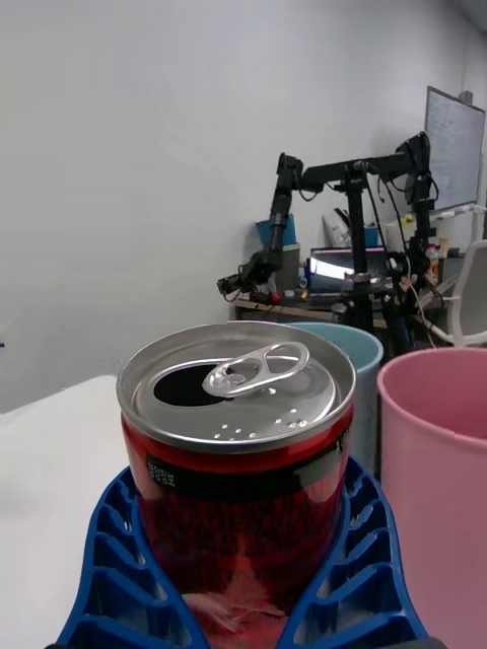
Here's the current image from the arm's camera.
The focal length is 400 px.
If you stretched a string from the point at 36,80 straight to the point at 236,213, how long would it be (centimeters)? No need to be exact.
98 cm

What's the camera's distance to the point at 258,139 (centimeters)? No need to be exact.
198 cm

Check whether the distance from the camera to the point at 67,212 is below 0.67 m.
No

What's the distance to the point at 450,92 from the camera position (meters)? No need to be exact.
3.99 m

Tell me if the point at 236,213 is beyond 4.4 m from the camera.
No

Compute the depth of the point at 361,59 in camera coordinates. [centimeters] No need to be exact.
262 cm

